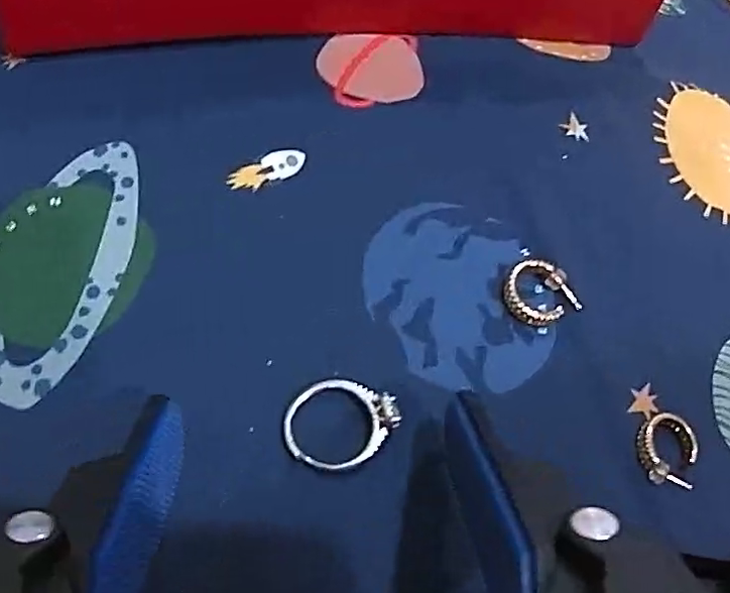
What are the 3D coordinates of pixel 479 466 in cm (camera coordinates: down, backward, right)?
(2.9, -10.1, 2.0)

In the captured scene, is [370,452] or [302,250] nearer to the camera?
[370,452]

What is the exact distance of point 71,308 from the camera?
133 mm

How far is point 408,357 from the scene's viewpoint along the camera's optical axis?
144 mm

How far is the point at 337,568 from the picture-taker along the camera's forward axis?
0.118 metres

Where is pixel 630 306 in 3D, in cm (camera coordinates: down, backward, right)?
(0.4, -16.4, 7.5)

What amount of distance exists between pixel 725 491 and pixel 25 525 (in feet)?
0.527

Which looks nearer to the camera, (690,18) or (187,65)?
(187,65)

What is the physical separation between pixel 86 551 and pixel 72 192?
0.340ft

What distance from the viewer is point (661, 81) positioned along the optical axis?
22.1 centimetres

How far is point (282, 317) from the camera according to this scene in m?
0.143

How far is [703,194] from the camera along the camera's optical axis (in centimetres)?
19.4

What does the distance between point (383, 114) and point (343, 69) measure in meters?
0.023

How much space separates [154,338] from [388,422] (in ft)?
0.182

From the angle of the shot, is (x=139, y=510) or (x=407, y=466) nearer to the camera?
(x=139, y=510)

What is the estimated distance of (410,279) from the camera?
15.5 cm

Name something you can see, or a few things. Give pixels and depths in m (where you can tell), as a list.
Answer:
- silver stone ring (340, 425)
- navy planet-print cloth (209, 214): 0.153 m

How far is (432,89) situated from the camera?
19.0 cm
